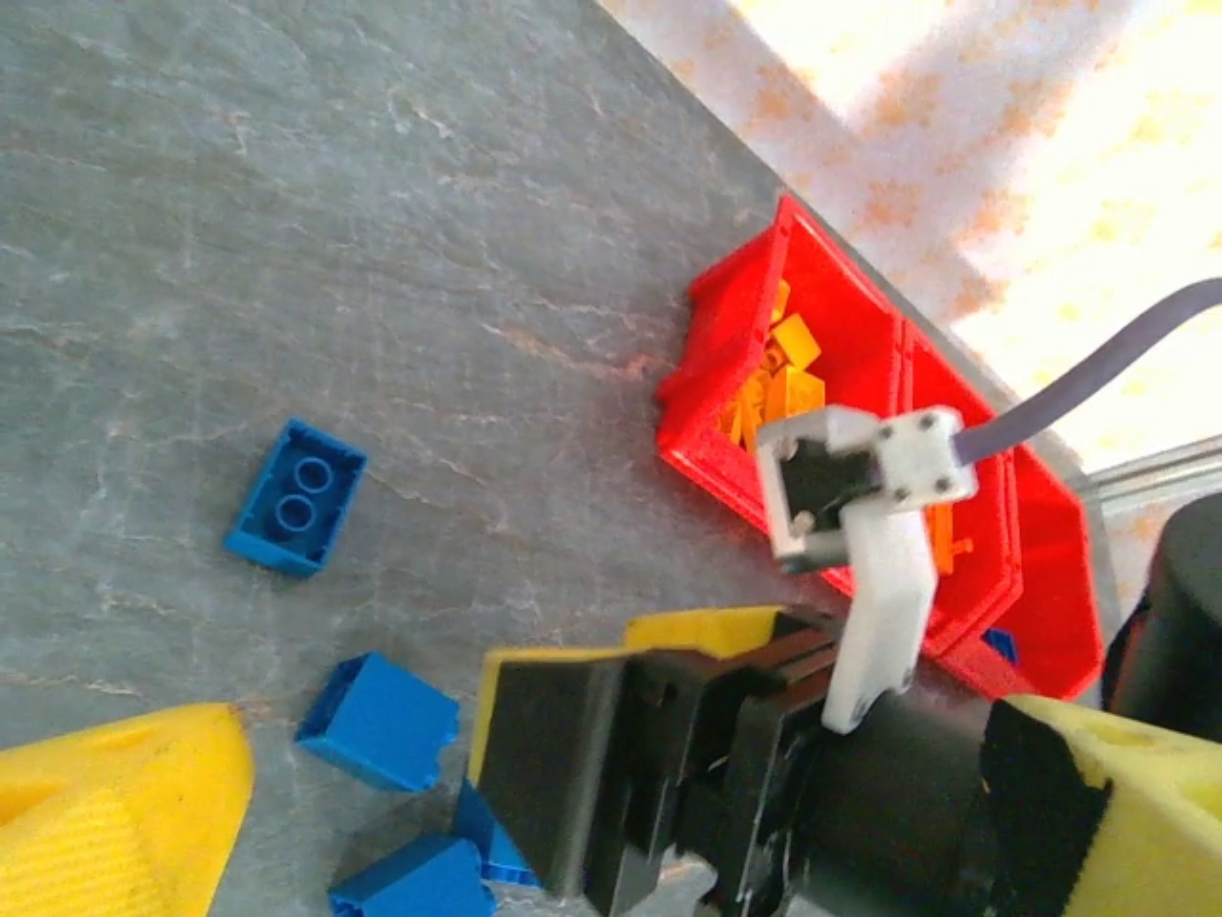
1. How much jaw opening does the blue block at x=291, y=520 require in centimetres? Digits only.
3.4
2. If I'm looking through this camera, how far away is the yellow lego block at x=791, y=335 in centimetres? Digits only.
48.4
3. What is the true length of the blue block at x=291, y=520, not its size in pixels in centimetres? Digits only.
5.2
